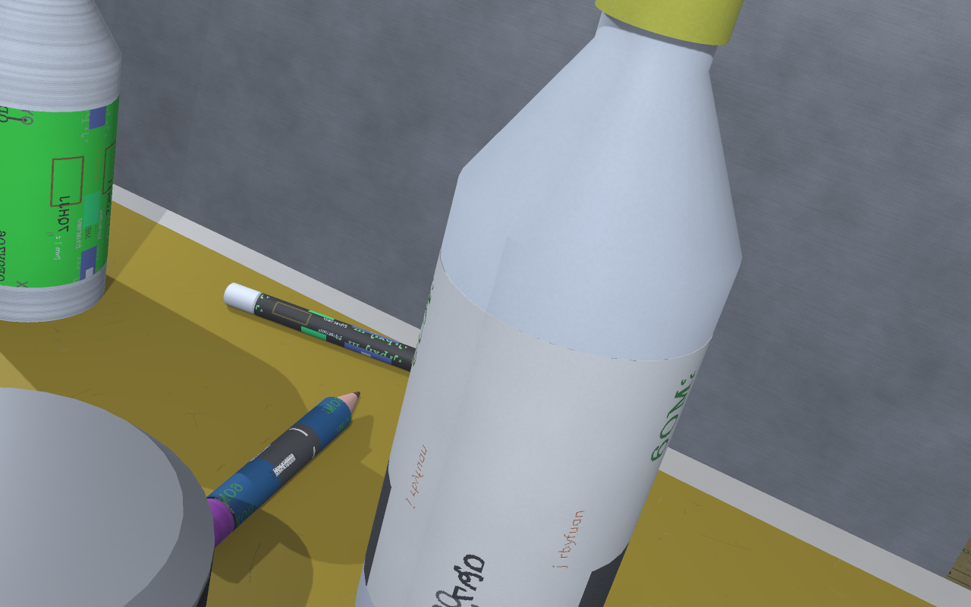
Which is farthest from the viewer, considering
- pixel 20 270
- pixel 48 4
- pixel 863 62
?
pixel 863 62

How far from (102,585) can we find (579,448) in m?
0.14

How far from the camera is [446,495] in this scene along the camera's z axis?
9.49 inches

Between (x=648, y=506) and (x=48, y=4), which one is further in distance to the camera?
(x=648, y=506)

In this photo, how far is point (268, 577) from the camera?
0.958ft

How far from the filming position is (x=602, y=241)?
0.21 metres

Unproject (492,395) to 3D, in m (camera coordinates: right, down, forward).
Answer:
(0.002, 0.021, 0.225)

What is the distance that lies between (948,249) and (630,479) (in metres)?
0.50

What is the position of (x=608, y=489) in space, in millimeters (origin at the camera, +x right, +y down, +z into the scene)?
(29, 44, 236)

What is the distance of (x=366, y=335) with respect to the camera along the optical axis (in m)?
0.41

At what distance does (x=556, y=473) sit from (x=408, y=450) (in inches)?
1.64

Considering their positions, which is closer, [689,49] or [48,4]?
[689,49]

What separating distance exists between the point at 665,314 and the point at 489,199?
1.78 inches

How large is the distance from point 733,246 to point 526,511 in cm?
7.7

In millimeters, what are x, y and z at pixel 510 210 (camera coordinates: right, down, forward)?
(5, -20, 212)

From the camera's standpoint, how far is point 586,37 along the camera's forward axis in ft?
2.33

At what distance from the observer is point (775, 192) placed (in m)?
0.69

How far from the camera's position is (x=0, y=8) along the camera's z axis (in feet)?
1.07

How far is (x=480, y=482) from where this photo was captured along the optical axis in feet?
0.77

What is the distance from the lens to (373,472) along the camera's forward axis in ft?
1.14

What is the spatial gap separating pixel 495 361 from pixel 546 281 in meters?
0.02

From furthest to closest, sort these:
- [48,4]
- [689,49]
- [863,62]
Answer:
1. [863,62]
2. [48,4]
3. [689,49]

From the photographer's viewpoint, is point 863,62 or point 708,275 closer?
point 708,275
